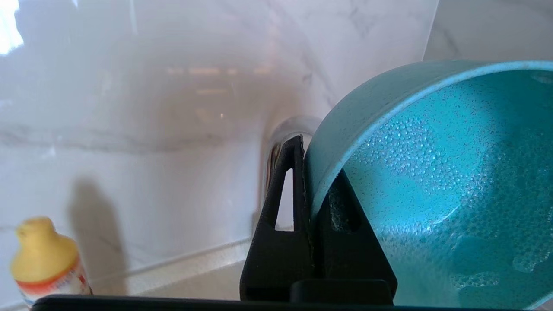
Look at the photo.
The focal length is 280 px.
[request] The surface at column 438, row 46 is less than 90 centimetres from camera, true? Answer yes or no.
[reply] yes
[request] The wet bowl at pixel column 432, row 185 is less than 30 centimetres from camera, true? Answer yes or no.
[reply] yes
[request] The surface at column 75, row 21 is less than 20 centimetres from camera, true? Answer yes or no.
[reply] no
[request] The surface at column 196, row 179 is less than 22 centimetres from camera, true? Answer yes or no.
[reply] no
